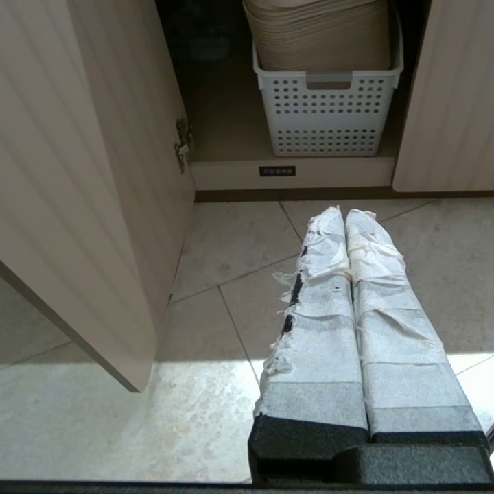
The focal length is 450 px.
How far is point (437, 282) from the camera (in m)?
0.843
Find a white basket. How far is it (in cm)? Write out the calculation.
Location: (325, 108)
Edge pixels: (264, 108), (395, 88)
Apparent size = √((395 − 264)² + (108 − 88)²) = 133 px
True size ≈ 23.9 cm
Depth = focal length × true size ÷ apparent size = 450 × 23.9 ÷ 133 = 80.9 cm
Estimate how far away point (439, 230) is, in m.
0.913
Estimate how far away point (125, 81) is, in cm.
58.6
